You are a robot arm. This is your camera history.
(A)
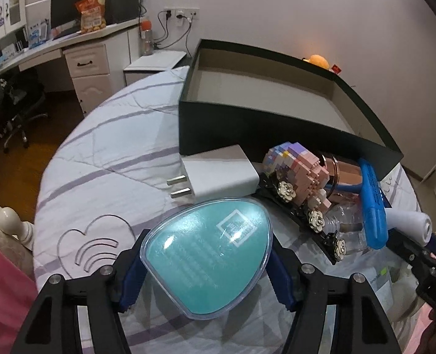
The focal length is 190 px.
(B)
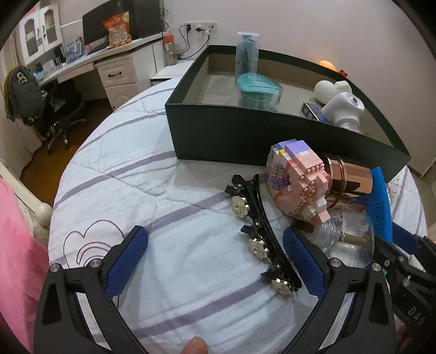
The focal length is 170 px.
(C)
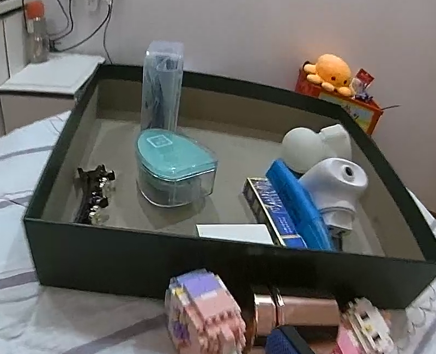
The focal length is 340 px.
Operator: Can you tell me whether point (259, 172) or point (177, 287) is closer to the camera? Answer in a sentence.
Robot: Of point (259, 172) and point (177, 287), nearest the camera position is point (177, 287).
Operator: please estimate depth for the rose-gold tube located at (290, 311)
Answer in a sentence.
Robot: The distance from the camera to the rose-gold tube located at (290, 311) is 0.153 m.
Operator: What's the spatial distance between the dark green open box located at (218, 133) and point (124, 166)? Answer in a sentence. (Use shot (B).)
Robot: In the real scene, the dark green open box located at (218, 133) and point (124, 166) are separated by 0.088 m, point to point.
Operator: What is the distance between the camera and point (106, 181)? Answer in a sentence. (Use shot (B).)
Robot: Along the camera's viewing axis, point (106, 181) is 0.126 m out.
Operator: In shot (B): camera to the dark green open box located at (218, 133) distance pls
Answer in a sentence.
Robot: Relative to the camera, the dark green open box located at (218, 133) sits at a depth of 0.117 m.
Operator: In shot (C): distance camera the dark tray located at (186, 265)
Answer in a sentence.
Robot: In camera coordinates, the dark tray located at (186, 265) has a depth of 0.164 m.
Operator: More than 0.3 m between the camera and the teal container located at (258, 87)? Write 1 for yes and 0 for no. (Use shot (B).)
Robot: 0
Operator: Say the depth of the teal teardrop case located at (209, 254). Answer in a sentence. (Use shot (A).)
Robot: The teal teardrop case located at (209, 254) lies at roughly 0.082 m from the camera.
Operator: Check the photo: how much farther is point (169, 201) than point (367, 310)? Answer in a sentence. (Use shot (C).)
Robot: Point (169, 201) is farther from the camera than point (367, 310) by 0.049 m.
